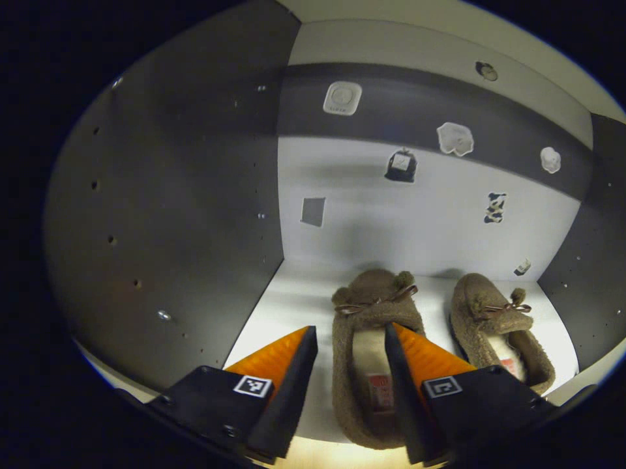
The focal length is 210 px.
Relative to the camera, the point at 335,200 sits at a depth of 26.3cm.
When the point at 302,369 and the point at 221,176 are compared by camera distance, the farther is the point at 221,176.
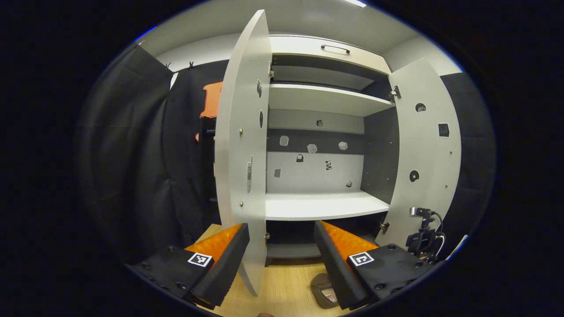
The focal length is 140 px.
Relative to the camera, the point at 321,171 sits at a depth of 63.3cm.
When the point at 178,146 and the point at 278,255 are compared by camera distance, the farther is the point at 178,146.
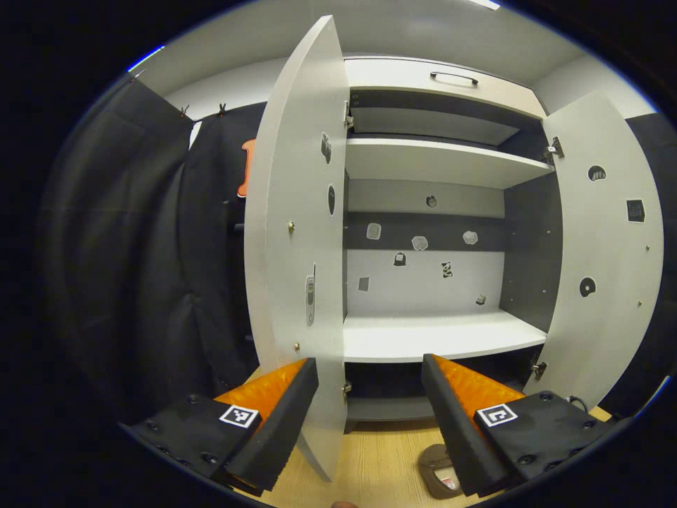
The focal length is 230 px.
Relative to the camera, the point at 443,214 sits at a depth of 56.6cm.
When the point at 374,321 and the point at 525,346 are compared by camera distance, the farther is the point at 374,321.
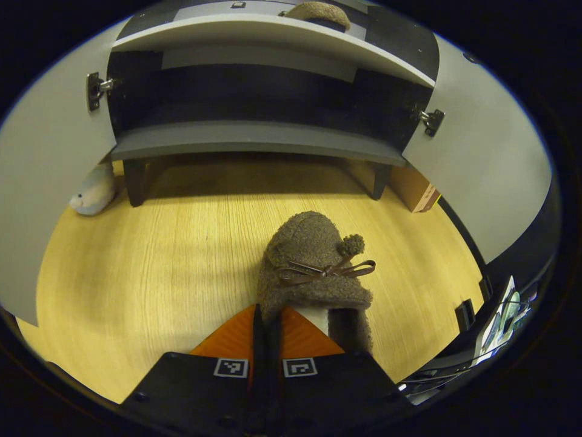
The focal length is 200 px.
Relative to the camera, the point at 281,245 sits at a depth of 16.2cm.
When the point at 131,283 and the point at 205,217 are compared by camera distance, the farther is the point at 205,217.
